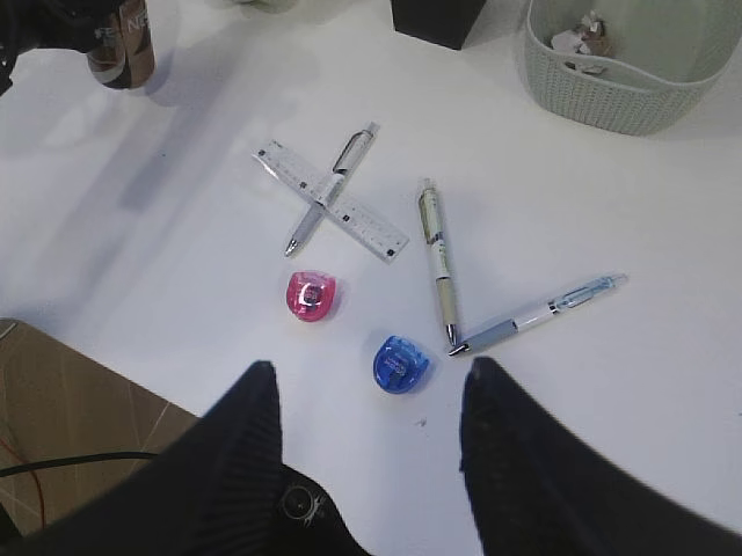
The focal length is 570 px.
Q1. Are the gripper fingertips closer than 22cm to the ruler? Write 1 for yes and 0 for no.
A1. 0

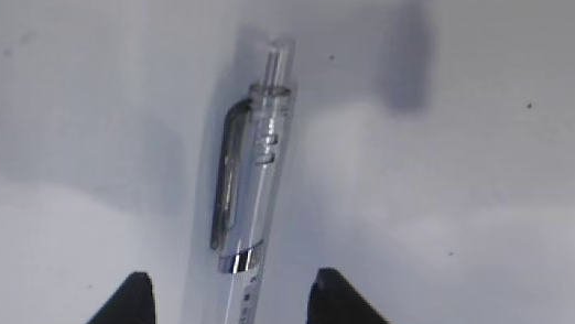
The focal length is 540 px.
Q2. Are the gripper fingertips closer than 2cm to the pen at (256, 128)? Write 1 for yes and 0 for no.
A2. 0

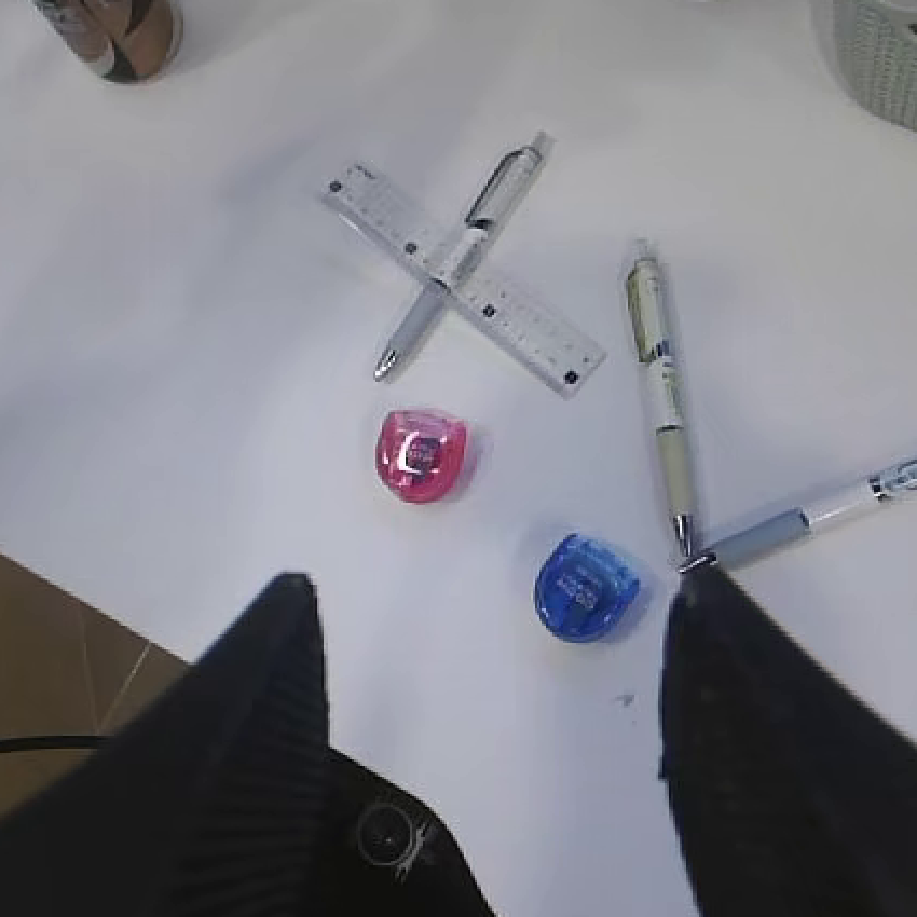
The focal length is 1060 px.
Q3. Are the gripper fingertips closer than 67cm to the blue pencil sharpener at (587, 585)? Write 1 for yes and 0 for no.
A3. 1

